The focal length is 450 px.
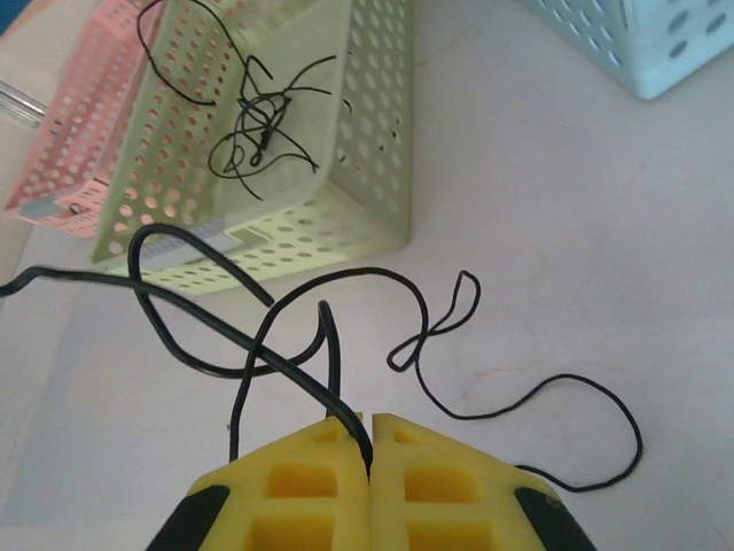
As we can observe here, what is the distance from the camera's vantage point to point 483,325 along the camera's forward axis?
21.1cm

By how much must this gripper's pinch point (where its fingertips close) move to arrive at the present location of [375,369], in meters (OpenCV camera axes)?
(0.004, 0.015, 0.143)

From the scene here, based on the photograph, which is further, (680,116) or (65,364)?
(65,364)

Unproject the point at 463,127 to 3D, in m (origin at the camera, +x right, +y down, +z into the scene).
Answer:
(0.057, -0.085, 0.258)

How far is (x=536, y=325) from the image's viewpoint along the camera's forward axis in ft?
0.645

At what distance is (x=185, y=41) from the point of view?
38.6 cm

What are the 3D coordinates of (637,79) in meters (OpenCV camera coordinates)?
(0.117, -0.084, 0.191)

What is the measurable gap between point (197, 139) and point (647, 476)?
1.241ft

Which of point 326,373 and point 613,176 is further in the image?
point 326,373

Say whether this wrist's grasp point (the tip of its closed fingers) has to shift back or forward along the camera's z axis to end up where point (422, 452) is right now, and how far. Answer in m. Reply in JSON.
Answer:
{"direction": "back", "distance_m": 0.020}

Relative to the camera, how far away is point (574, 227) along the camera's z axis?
7.94 inches

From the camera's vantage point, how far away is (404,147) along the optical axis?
10.24 inches

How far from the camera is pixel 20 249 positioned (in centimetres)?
73.3

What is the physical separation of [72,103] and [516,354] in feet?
1.886

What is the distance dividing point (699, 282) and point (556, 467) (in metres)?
0.088

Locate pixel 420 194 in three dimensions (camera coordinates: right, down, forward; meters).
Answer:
(0.032, -0.047, 0.260)

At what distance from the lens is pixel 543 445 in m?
0.179

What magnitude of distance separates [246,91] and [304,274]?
0.223 meters

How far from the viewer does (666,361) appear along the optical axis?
0.165m

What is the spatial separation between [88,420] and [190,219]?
20.0 cm

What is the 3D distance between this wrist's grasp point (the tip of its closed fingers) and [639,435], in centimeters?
11.9

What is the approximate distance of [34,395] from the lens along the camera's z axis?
1.537ft

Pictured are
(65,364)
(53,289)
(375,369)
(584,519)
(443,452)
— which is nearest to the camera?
(443,452)

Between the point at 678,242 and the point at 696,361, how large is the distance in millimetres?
46

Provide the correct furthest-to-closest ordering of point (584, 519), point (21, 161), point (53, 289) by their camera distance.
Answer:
1. point (21, 161)
2. point (53, 289)
3. point (584, 519)

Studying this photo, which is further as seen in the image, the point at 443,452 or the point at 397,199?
the point at 397,199

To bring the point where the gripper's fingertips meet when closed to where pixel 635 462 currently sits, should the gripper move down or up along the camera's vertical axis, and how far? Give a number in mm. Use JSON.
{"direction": "down", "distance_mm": 33}
